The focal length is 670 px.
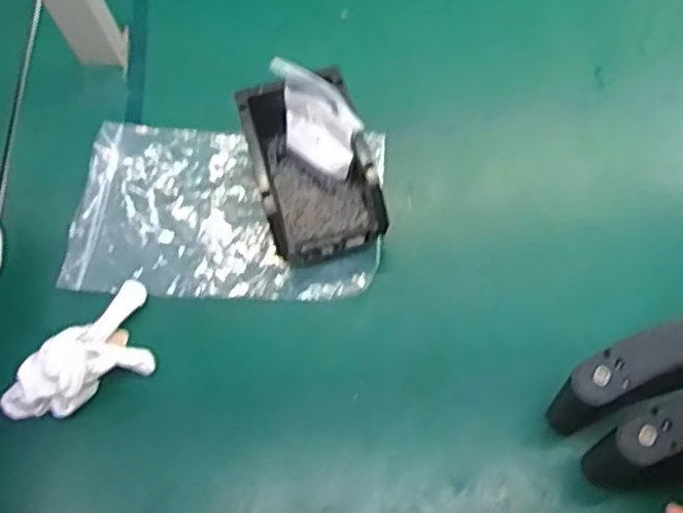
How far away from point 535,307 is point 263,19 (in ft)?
1.456

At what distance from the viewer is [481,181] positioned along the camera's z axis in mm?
660

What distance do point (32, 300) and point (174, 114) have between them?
23.8cm

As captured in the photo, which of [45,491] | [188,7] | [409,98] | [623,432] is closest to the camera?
[623,432]

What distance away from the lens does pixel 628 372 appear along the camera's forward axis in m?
0.442

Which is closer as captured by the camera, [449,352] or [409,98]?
[449,352]

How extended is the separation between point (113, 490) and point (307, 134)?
0.346 m

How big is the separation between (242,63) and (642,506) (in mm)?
574

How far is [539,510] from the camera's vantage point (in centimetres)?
50.9

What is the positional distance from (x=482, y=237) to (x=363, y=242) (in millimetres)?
115

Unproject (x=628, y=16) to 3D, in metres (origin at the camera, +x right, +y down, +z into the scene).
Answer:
(0.325, -0.271, 0.734)

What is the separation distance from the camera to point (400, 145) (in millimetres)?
677

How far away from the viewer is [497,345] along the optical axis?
57.1 centimetres

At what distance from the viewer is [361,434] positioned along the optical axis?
55.2 centimetres

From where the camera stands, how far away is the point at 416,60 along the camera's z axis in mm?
732

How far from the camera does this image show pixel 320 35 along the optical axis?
74.7 cm

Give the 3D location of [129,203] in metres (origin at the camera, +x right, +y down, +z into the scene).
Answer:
(-0.201, -0.051, 0.651)

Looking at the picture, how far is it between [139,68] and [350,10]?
24.5 centimetres

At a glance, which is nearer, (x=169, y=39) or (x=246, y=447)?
(x=246, y=447)

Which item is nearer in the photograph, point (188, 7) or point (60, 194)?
point (60, 194)

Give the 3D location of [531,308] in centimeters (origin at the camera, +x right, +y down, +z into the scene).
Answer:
(16.7, 4.6, 59.0)

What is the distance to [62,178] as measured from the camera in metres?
0.671

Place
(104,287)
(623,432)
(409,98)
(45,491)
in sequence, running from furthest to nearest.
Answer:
(409,98) → (104,287) → (45,491) → (623,432)
